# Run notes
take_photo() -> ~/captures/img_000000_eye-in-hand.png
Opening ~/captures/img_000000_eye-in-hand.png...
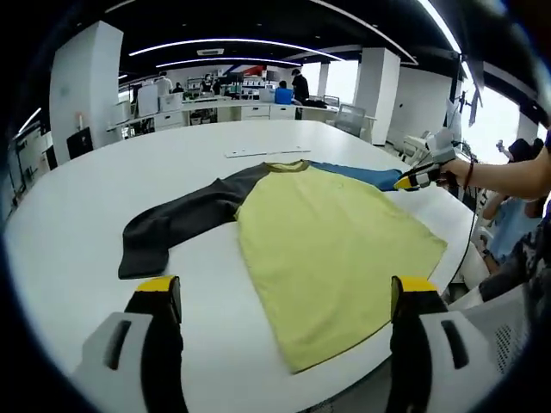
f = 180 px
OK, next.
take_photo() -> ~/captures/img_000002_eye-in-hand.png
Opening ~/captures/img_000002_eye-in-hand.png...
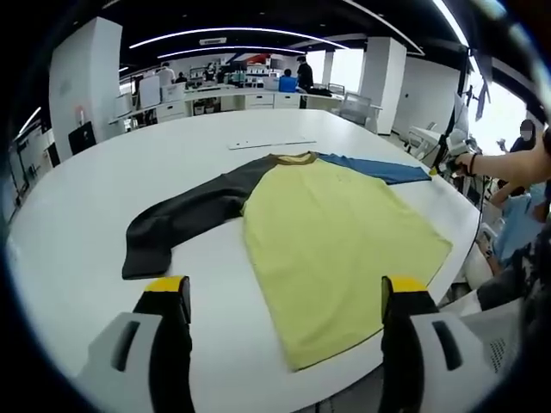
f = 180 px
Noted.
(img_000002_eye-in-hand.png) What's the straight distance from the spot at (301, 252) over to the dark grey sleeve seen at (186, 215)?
19.3 cm
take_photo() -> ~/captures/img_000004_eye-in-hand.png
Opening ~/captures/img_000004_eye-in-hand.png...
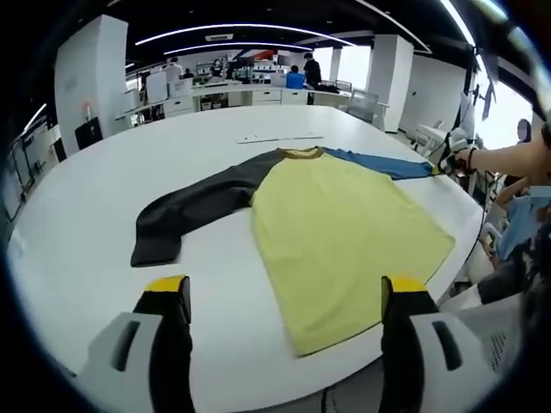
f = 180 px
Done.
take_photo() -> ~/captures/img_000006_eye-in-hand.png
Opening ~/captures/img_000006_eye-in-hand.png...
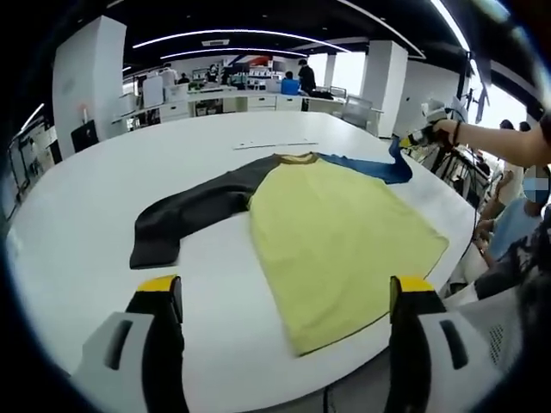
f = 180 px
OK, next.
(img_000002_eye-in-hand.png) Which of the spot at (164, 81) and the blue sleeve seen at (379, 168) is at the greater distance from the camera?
the spot at (164, 81)
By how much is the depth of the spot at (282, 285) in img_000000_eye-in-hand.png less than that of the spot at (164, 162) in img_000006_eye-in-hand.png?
23.1 cm
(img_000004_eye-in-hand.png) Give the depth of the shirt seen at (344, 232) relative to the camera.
26.9 cm
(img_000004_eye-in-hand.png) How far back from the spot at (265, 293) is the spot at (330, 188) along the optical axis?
16.5 cm
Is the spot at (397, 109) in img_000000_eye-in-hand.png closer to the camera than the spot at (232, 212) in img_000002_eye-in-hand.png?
no
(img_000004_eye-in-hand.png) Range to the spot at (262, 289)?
19.5 cm
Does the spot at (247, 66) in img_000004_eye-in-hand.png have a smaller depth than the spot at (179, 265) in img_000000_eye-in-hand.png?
no
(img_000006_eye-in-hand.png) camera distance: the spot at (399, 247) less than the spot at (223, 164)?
yes
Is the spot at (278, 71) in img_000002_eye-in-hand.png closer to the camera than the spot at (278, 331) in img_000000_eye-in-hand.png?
no
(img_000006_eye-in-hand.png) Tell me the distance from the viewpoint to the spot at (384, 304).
18.3 cm
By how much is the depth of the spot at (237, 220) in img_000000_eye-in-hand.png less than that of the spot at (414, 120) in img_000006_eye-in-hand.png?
328.1 cm
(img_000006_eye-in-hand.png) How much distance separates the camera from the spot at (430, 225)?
31.2 cm
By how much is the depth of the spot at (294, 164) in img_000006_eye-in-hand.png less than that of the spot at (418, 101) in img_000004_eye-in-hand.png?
280.6 cm
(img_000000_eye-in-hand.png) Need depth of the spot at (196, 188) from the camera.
36.1 cm
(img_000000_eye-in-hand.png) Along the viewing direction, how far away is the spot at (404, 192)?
44.6 cm
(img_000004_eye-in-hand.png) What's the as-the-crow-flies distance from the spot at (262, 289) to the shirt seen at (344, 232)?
15.1 cm
